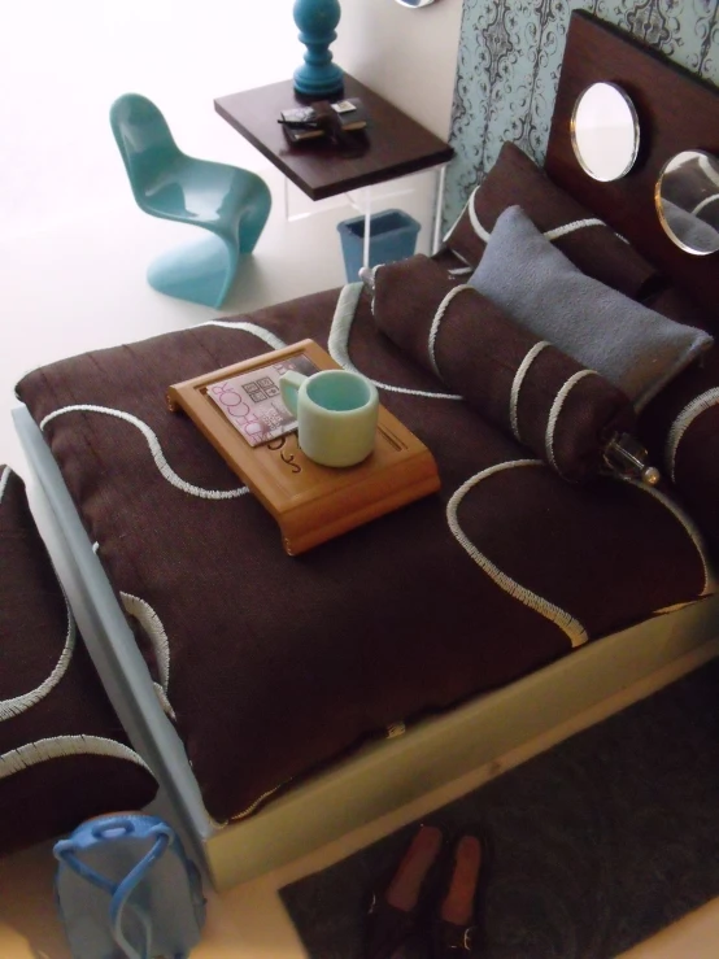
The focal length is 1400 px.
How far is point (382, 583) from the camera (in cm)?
31.5
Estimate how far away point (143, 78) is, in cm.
52.9
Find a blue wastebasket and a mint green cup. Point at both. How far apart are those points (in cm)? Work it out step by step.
Blue wastebasket: at (382, 239), depth ≈ 48.2 cm
Mint green cup: at (332, 414), depth ≈ 31.6 cm
Offset in the image plane ≈ 7.0 cm
Depth offset = 48.2 - 31.6 = 16.6 cm
Total distance = √(offset in the image plane² + depth offset²) = √(7.0² + 16.6²) = 18.0 cm
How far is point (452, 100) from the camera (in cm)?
46.5
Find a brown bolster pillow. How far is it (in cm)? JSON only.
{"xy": [500, 366], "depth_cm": 34.7}
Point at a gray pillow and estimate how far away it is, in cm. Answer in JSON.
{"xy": [582, 310], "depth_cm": 35.2}
